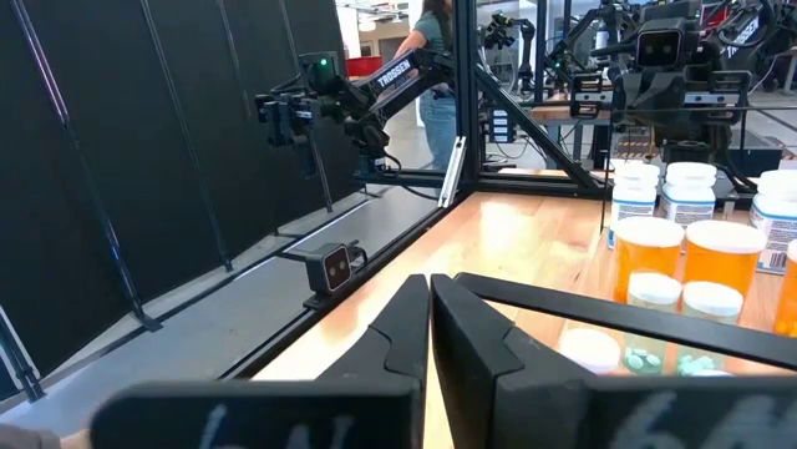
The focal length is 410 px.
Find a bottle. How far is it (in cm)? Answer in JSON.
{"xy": [773, 211], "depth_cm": 34.4}
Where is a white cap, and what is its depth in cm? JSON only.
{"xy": [731, 237], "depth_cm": 28.7}
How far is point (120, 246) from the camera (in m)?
2.045
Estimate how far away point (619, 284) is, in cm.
33.4
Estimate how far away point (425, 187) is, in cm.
89.2
